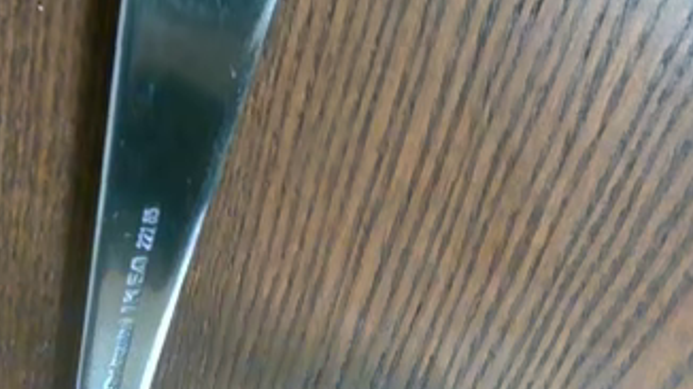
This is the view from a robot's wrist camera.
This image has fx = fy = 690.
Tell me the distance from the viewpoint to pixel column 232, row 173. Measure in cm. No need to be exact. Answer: around 10 cm
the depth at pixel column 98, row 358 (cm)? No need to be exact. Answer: around 10 cm
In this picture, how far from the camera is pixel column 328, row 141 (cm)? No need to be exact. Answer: around 10 cm
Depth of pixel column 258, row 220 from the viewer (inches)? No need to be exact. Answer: around 4 in
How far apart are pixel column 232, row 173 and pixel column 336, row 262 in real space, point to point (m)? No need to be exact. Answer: around 0.02 m
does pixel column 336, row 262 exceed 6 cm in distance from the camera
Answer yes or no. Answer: yes
